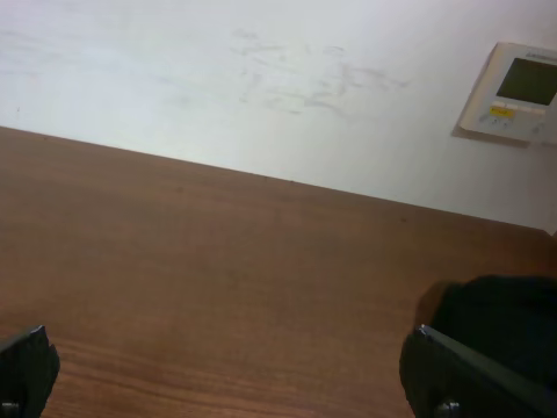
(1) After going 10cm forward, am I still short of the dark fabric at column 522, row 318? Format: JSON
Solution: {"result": true}
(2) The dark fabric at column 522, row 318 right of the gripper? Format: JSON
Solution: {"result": true}
